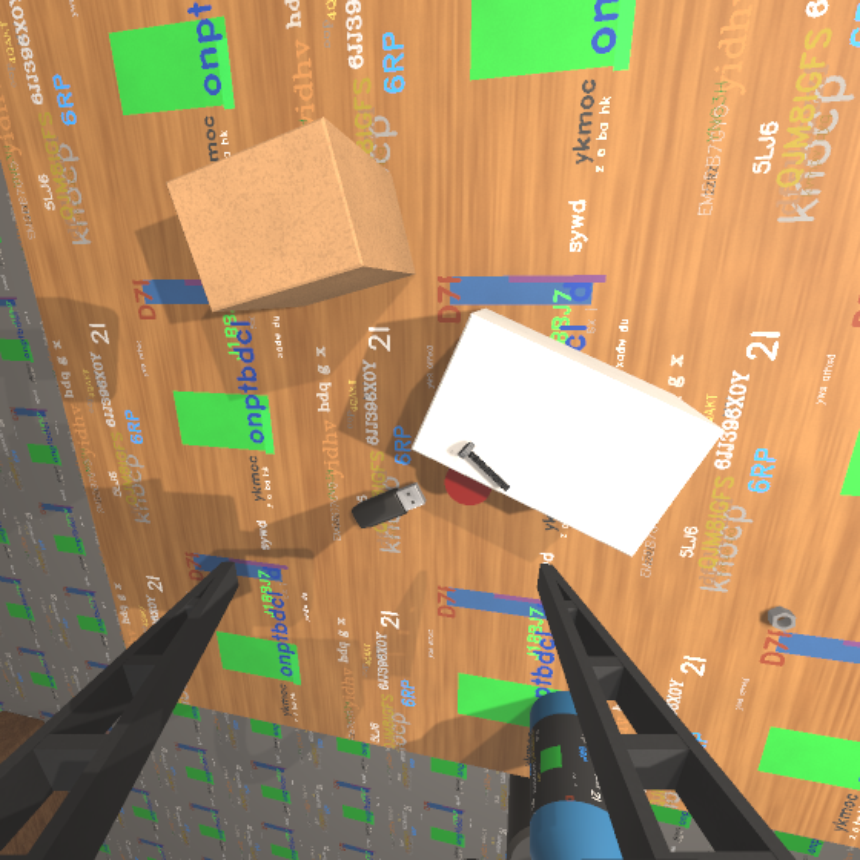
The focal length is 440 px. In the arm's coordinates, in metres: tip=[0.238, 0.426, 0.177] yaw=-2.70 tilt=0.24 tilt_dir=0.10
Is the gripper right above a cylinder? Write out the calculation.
Cylinder: at (466, 489)
Where the gripper would land: (446, 458)
Offset right in the image ≈ 0.014 m
Offset up in the image ≈ -0.006 m
Image right, in the arm's axes = (cos(yaw), sin(yaw)) = (cos(-2.70), sin(-2.70)) = (-0.904, -0.427)
Image up, in the arm's axes = (-sin(yaw), cos(yaw)) = (0.427, -0.904)
Move = offset right × image right + offset up × image up = 0.014 × (-0.904, -0.427) + (-0.006) × (0.427, -0.904) = (-0.015, -0.001) m
Goal = tip + move = (0.238, 0.426) + (-0.015, -0.001) = (0.223, 0.425) m
Distance to move = √((-0.015)² + (-0.001)²) = 0.015 m
Lined up (within 0.02 m)? 0.015 < 0.02, so yes
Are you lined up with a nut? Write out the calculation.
Nut: at (783, 622)
Where the gripper would land: (446, 458)
Offset right in the image ≈ 0.173 m
Offset up in the image ≈ -0.071 m
Image right, in the arm's axes = (cos(yaw), sin(yaw)) = (cos(-2.70), sin(-2.70)) = (-0.904, -0.427)
Image up, in the arm's axes = (-sin(yaw), cos(yaw)) = (0.427, -0.904)
Move = offset right × image right + offset up × image up = 0.173 × (-0.904, -0.427) + (-0.071) × (0.427, -0.904) = (-0.187, -0.010) m
Goal = tip + move = (0.238, 0.426) + (-0.187, -0.010) = (0.051, 0.416) m
Distance to move = √((-0.187)² + (-0.010)²) = 0.187 m
Lined up (within 0.02 m)? 0.187 ≥ 0.02, so no
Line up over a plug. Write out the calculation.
Plug: at (387, 506)
Where the gripper would land: (446, 458)
Offset right in the image ≈ -0.031 m
Offset up in the image ≈ -0.028 m
Image right, in the arm's axes = (cos(yaw), sin(yaw)) = (cos(-2.70), sin(-2.70)) = (-0.904, -0.427)
Image up, in the arm's axes = (-sin(yaw), cos(yaw)) = (0.427, -0.904)
Move = offset right × image right + offset up × image up = -0.031 × (-0.904, -0.427) + (-0.028) × (0.427, -0.904) = (0.016, 0.039) m
Goal = tip + move = (0.238, 0.426) + (0.016, 0.039) = (0.254, 0.465) m
Distance to move = √(0.016² + 0.039²) = 0.042 m
Lined up before the move (within 0.02 m)? 0.042 ≥ 0.02, so no
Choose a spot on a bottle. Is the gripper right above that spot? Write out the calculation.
Bottle: at (565, 788)
Where the gripper would land: (446, 458)
Offset right in the image ≈ 0.071 m
Offset up in the image ≈ -0.142 m
Image right, in the arm's axes = (cos(yaw), sin(yaw)) = (cos(-2.70), sin(-2.70)) = (-0.904, -0.427)
Image up, in the arm's axes = (-sin(yaw), cos(yaw)) = (0.427, -0.904)
Move = offset right × image right + offset up × image up = 0.071 × (-0.904, -0.427) + (-0.142) × (0.427, -0.904) = (-0.125, 0.098) m
Goal = tip + move = (0.238, 0.426) + (-0.125, 0.098) = (0.113, 0.524) m
Distance to move = √((-0.125)² + 0.098²) = 0.159 m
Lined up (within 0.02 m)? 0.159 ≥ 0.02, so no
